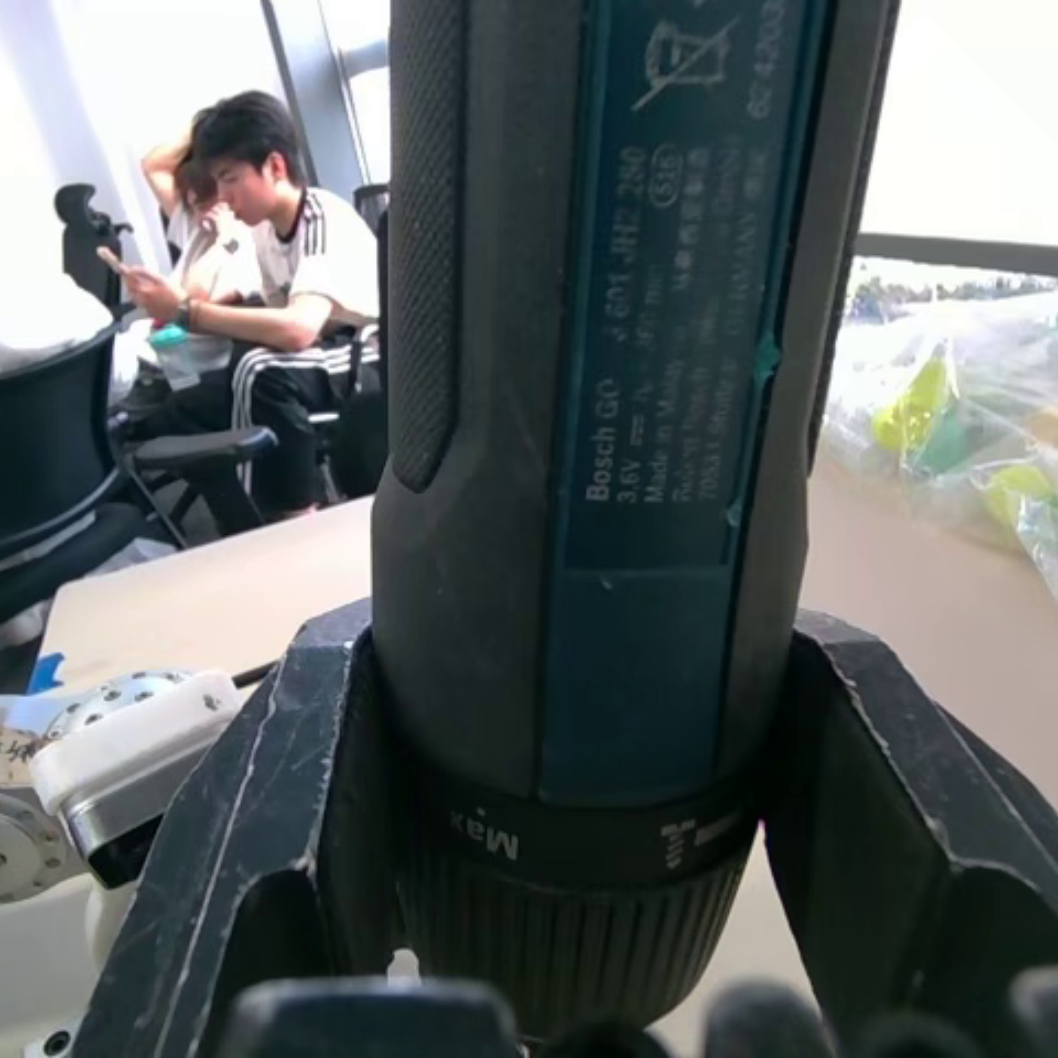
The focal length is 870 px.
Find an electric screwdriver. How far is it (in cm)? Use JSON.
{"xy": [631, 175], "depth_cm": 5.5}
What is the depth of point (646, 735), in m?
0.07
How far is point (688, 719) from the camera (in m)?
0.07
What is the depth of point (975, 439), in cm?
49.0
